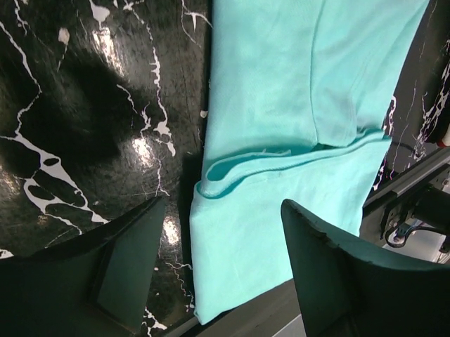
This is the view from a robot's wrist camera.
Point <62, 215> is 0.0 centimeters above the table.
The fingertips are 6.2 centimeters off the table.
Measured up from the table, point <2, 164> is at 0.0 centimeters.
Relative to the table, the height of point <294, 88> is 1.5 centimeters.
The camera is 16.6 centimeters above the table.
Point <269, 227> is 1.7 centimeters above the table.
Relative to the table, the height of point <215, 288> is 1.7 centimeters.
